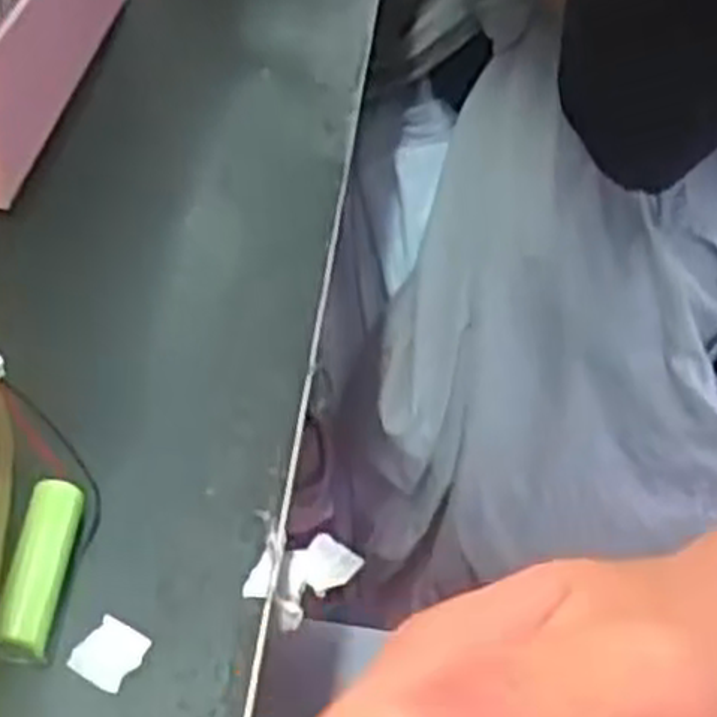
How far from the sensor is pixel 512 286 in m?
0.64

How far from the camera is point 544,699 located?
0.599ft

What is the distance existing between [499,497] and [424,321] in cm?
12.5

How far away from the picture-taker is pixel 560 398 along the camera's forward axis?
0.65 meters

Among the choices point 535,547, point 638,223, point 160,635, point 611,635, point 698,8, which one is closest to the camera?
point 611,635

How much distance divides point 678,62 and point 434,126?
17.9 cm

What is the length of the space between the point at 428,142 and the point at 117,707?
18.66 inches

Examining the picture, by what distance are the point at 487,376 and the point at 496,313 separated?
1.43 inches

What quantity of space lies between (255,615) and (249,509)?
0.03m

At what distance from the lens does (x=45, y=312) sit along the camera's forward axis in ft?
1.93

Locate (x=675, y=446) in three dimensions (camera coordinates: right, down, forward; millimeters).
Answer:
(178, 52, 666)

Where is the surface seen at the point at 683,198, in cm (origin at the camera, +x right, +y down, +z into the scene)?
(15.9, -7.6, 60.1)

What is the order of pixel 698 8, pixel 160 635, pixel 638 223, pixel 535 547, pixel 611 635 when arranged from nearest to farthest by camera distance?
pixel 611 635
pixel 160 635
pixel 698 8
pixel 638 223
pixel 535 547

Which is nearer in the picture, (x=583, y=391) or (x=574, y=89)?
(x=574, y=89)

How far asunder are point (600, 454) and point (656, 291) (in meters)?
0.10

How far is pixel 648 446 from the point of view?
0.66m

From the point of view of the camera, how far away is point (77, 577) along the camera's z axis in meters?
0.29

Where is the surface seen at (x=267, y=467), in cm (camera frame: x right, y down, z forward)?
(-2.6, 3.1, 32.0)

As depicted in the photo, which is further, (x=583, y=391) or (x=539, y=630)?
(x=583, y=391)

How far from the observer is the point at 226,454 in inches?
12.61

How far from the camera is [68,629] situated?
0.28m

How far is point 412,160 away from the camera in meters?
0.67

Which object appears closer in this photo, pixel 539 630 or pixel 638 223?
pixel 539 630
